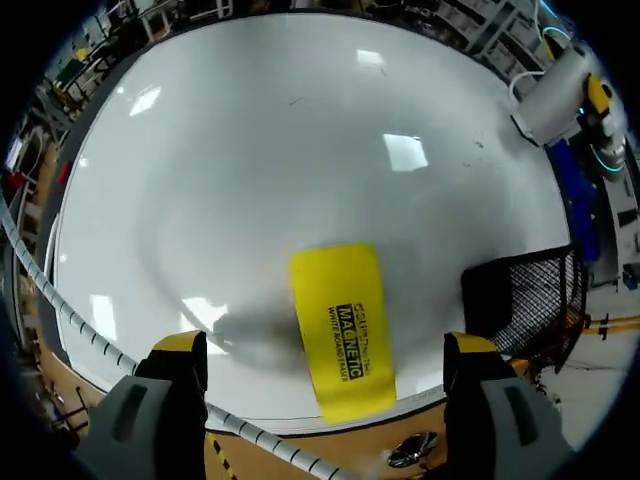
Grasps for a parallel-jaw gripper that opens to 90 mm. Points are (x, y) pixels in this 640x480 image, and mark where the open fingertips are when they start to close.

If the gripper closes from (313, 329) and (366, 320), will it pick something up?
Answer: No

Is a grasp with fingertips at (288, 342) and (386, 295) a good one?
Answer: Yes

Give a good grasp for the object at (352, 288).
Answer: [[286, 345], [393, 322]]

